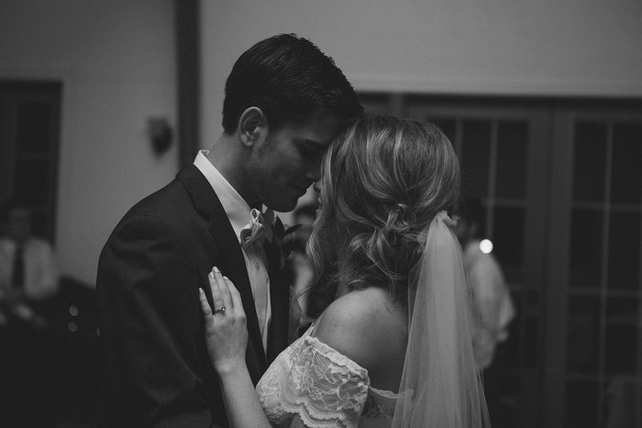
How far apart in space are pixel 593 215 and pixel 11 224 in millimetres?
3819

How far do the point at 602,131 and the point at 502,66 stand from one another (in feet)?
2.56

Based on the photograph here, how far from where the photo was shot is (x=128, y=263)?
1.50 meters

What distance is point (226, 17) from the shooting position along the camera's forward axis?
5156 millimetres

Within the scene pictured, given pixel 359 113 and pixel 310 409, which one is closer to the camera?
pixel 310 409

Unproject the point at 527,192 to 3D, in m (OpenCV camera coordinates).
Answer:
(1.36, -0.14, 4.89)

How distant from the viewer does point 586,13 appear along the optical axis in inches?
187

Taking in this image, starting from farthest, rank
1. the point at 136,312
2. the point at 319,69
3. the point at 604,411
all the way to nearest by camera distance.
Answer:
1. the point at 604,411
2. the point at 319,69
3. the point at 136,312

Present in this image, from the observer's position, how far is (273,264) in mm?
1939

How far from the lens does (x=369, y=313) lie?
5.16 feet

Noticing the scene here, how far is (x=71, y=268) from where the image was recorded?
538 cm

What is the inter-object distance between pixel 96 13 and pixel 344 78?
4087 mm

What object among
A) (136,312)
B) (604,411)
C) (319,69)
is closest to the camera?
(136,312)

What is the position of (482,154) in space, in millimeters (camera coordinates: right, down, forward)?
(1079, -398, 4969)

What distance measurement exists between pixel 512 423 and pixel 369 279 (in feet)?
12.0

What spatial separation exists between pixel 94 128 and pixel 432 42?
246 cm

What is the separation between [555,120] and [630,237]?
0.90 meters

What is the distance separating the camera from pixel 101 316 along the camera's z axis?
5.07 ft

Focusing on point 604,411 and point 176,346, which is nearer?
point 176,346

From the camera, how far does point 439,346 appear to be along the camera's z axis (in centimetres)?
167

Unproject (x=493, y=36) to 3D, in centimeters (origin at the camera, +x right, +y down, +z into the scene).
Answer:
(112, -115, 483)

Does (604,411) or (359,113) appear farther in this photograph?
(604,411)

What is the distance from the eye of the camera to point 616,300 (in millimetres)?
4879
